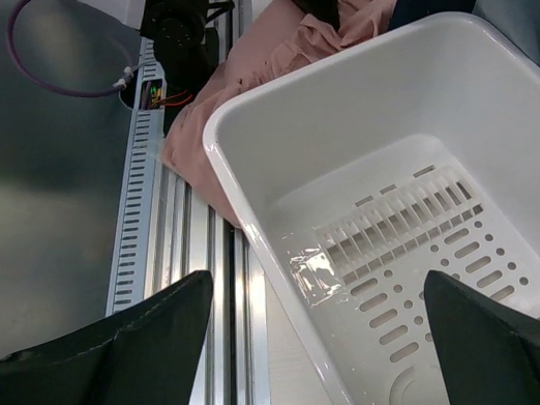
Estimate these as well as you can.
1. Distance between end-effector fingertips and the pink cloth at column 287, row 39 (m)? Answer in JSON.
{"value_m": 0.374}
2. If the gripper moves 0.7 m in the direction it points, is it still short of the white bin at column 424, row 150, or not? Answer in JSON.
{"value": false}
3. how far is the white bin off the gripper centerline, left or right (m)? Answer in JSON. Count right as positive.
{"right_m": 0.125}
